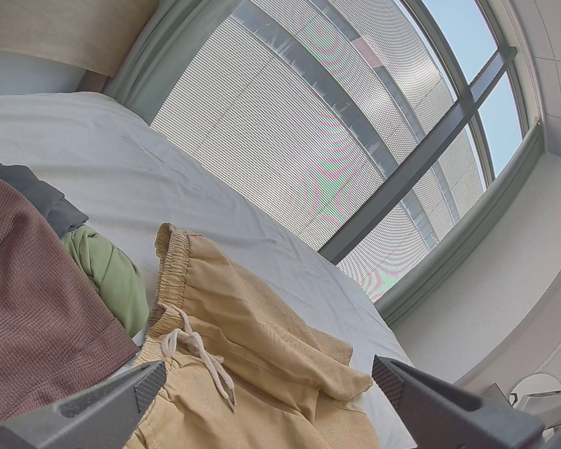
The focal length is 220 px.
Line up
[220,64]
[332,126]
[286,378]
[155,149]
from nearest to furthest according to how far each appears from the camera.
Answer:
[286,378] → [155,149] → [220,64] → [332,126]

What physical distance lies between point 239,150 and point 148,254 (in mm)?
959

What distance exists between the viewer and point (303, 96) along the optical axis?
3.663ft

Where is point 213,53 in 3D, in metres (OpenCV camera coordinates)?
(-0.305, -0.843, 0.913)

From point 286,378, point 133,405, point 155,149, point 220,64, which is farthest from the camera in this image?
point 220,64

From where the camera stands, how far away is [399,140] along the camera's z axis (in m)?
1.379

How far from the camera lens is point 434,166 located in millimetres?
1430

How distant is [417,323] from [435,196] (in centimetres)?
113.9

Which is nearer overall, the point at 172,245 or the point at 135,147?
the point at 172,245

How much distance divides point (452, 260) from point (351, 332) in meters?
1.655

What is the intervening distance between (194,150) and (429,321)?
226.2cm

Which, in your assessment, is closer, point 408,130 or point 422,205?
point 408,130

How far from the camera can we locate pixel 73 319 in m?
0.115

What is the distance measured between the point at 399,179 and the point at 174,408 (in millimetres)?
1641

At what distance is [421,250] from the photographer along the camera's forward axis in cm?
172.5

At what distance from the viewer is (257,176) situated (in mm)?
1231

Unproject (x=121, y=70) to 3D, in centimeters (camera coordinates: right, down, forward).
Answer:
(-66.2, -69.0, 71.6)

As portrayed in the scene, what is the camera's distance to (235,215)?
749 millimetres

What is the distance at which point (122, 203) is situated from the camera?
33.2 cm

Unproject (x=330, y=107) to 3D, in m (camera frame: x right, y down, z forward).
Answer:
(0.283, -0.662, 1.178)

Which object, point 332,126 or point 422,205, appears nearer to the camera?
point 332,126

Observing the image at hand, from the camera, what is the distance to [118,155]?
450mm

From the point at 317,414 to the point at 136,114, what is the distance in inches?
46.85
